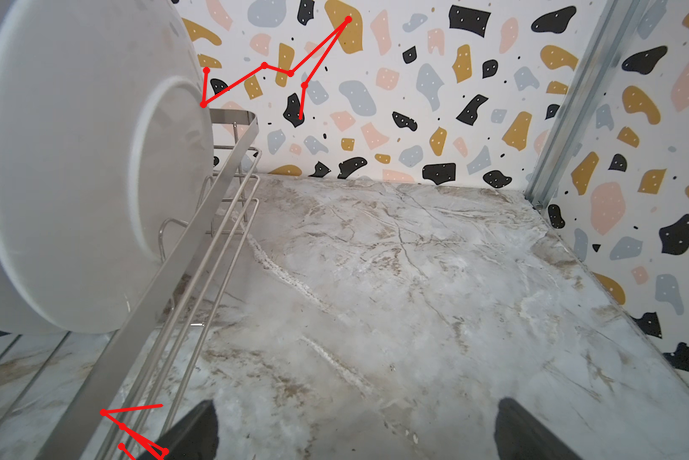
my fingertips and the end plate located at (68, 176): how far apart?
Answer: ~14.6 centimetres
